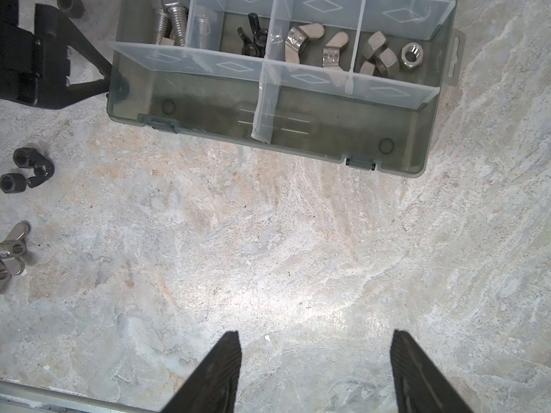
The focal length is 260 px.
- Which vertical edge of the picture, left or right, is furthest from the black nut at pixel x=13, y=182?
- right
- Shifting the gripper to the camera's right: is that moving closer to the black nut at pixel x=13, y=182?
- no
